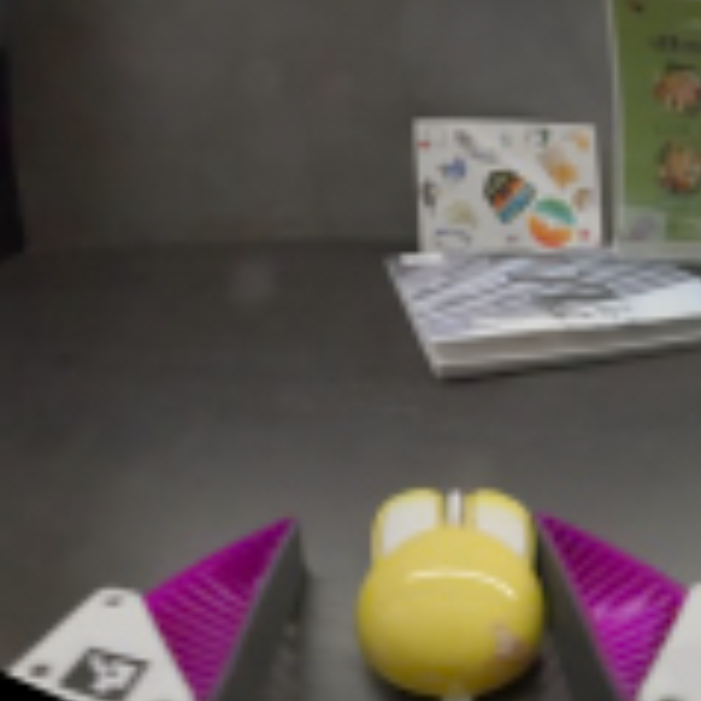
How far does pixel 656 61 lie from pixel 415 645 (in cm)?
54.8

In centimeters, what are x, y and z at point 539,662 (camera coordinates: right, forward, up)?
(6.1, 14.3, -10.8)

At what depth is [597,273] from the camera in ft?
1.48

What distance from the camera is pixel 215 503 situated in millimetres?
231

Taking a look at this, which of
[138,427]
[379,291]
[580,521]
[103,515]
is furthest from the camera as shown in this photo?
[379,291]

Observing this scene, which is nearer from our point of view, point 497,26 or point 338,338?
point 338,338

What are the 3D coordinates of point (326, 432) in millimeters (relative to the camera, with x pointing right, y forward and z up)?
(-13, 278, -45)

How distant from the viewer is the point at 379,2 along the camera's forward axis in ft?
1.65

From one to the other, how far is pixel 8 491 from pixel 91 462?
0.06 metres

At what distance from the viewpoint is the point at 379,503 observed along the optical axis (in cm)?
22.6

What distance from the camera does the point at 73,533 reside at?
209 millimetres

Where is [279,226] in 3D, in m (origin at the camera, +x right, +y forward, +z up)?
(-0.093, 0.652, 0.159)

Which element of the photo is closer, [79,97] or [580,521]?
[580,521]

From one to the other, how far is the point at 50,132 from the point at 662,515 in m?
0.89

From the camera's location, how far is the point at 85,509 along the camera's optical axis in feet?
0.74

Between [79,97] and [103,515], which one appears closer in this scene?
[103,515]

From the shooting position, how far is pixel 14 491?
23.2cm

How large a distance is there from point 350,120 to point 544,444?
1.534ft

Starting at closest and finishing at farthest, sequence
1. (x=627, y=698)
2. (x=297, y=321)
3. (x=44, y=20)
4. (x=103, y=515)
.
(x=627, y=698) → (x=103, y=515) → (x=297, y=321) → (x=44, y=20)

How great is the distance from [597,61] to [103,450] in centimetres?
60.8

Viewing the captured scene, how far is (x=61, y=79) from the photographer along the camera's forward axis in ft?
2.05

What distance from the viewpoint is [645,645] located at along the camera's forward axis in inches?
3.09

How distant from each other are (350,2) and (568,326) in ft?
1.51
